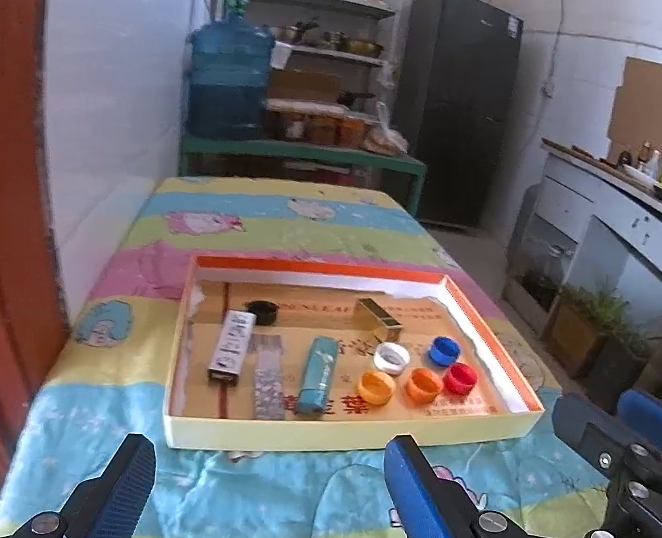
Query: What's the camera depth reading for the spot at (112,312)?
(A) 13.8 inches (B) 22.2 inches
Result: A
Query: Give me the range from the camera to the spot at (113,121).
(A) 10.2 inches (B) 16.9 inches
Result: B
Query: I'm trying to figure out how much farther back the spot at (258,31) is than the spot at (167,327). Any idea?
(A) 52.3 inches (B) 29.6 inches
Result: B
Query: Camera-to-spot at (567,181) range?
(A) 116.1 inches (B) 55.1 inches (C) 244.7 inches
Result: B
